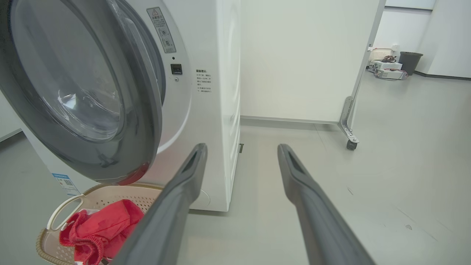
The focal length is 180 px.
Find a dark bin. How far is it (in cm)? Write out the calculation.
Location: (410, 59)
Endpoints: (400, 56), (416, 65)
Size in the image = sqrt((416 - 400)^2 + (65 - 56)^2) = 18 px
Physical size ≈ 22.1 cm
Distance from the camera = focal length * physical size / size in the image = 180 * 22.1 / 18 = 221.0 cm
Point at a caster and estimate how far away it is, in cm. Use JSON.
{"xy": [351, 145], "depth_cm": 84.0}
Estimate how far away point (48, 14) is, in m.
0.321
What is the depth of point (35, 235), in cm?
48.0
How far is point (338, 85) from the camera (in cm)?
84.7
